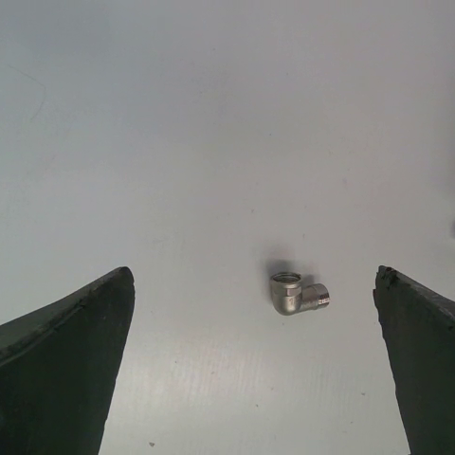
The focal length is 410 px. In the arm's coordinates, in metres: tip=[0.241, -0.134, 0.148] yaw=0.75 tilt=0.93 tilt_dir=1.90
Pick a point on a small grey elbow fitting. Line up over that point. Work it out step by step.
Small grey elbow fitting: at (296, 299)
Where the gripper would land: (154, 245)
Gap right in the image ≈ 0.101 m
Gap up in the image ≈ -0.044 m
Image right, in the arm's axes = (cos(yaw), sin(yaw)) = (cos(0.75), sin(0.75)) = (0.732, 0.682)
Image up, in the arm's axes = (-sin(yaw), cos(yaw)) = (-0.682, 0.732)
Move = gap right × image right + gap up × image up = 0.101 × (0.732, 0.682) + (-0.044) × (-0.682, 0.732) = (0.104, 0.037) m
New position = tip + move = (0.241, -0.134) + (0.104, 0.037) = (0.345, -0.097) m
Length of the move = √(0.104² + 0.037²) = 0.110 m
Already lined up (within 0.02 m)? 0.110 ≥ 0.02, so no
